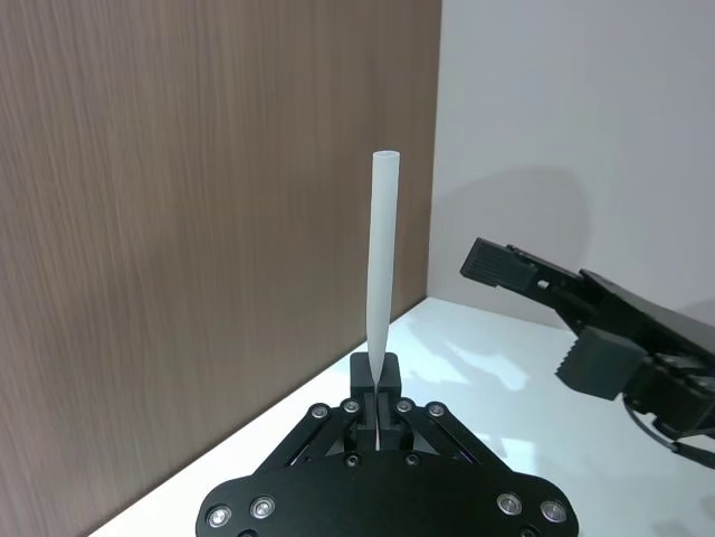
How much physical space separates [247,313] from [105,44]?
0.270 meters

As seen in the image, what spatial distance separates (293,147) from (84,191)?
0.222 m

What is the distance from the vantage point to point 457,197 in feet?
2.457

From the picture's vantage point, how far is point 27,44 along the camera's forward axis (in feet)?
0.880

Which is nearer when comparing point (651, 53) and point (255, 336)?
point (255, 336)

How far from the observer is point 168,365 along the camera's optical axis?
0.400 metres

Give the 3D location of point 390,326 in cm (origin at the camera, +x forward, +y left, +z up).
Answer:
(74.3, -5.7, -9.3)

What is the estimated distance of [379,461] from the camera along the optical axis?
125 mm

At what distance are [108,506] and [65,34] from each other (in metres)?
0.371

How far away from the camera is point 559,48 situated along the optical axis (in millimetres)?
599

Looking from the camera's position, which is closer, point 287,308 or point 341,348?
point 287,308

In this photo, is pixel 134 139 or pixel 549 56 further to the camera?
pixel 549 56

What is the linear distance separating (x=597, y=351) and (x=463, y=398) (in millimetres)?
451

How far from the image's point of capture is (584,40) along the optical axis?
581 millimetres

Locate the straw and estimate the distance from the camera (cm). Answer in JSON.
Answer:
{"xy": [384, 257], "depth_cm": 14.7}

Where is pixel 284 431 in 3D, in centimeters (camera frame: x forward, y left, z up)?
(48.1, 7.9, -17.6)

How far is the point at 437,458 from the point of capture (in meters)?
0.126

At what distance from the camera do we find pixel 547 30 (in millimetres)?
600
